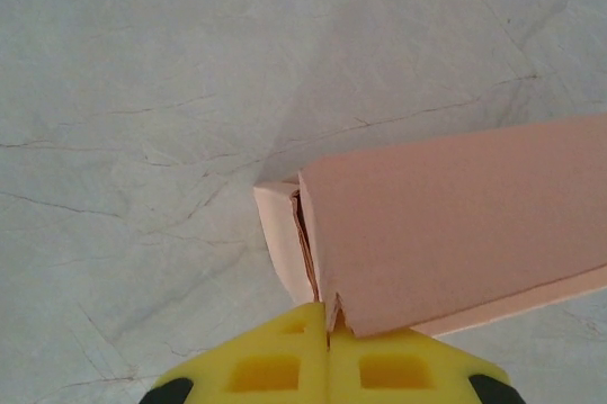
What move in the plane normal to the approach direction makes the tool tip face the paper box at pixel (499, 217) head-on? Right by 3.3 cm; up by 2.5 cm
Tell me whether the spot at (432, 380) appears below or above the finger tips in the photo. Below
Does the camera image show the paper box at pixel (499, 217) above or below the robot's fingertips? Above
